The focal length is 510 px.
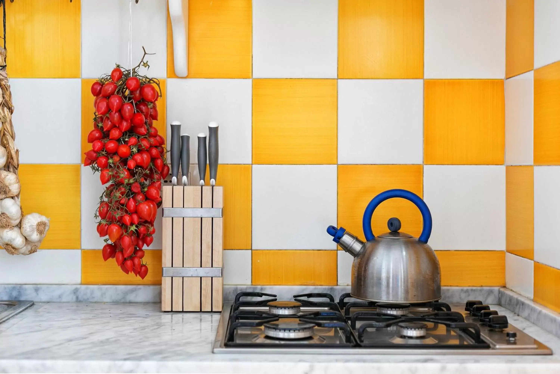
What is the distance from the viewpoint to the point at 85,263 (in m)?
1.53

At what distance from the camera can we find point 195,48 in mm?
1519

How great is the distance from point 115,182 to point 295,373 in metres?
0.68

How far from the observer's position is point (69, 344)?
1.09 metres

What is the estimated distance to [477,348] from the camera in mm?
1059

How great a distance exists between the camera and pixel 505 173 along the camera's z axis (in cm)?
153

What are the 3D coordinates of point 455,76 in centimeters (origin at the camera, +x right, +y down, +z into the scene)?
(52, -33, 153)

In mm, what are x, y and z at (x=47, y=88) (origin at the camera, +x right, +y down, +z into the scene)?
(-690, -292, 1519)

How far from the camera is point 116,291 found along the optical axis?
4.95 ft

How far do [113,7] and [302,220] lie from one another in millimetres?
844

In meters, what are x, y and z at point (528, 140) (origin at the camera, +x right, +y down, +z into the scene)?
(0.67, -0.12, 1.39)

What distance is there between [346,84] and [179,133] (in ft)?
1.69

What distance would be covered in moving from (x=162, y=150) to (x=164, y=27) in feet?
1.29

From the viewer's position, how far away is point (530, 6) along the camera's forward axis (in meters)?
1.37

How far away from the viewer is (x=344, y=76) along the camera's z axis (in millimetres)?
1526

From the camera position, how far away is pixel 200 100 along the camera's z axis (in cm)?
152

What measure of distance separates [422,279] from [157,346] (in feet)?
2.15

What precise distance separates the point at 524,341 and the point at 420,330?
214 mm
